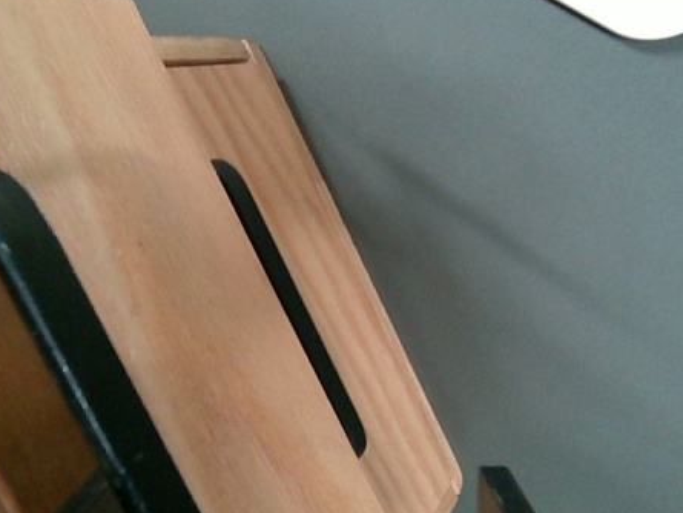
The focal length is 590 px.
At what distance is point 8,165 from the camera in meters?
0.161

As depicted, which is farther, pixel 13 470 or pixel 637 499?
pixel 637 499

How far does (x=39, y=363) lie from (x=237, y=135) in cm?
20.1

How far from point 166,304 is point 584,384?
0.272m

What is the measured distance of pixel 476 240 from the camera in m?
0.362

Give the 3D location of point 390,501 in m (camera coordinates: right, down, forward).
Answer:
(0.028, 0.140, 0.333)

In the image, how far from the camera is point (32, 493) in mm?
140

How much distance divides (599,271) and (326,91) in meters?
0.197

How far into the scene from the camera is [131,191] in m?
0.193

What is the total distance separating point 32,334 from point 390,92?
0.923 ft

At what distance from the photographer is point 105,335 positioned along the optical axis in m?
0.126

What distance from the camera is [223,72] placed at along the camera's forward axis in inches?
13.32

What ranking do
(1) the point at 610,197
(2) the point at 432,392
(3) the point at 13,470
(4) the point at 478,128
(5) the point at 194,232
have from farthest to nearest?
(2) the point at 432,392
(4) the point at 478,128
(1) the point at 610,197
(5) the point at 194,232
(3) the point at 13,470

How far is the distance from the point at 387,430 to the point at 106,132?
24.3cm

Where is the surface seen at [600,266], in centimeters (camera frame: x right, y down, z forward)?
(14.5, 0.6, 33.2)

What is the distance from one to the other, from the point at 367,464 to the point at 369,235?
147mm

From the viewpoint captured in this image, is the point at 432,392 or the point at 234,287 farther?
the point at 432,392

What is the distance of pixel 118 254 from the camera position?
182 mm

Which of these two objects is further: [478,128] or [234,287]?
[478,128]

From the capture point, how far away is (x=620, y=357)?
0.343 m

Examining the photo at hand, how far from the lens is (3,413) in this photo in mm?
140

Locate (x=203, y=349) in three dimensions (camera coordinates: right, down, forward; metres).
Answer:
(-0.047, 0.031, 0.198)

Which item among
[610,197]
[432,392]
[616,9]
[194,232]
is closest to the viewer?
[194,232]
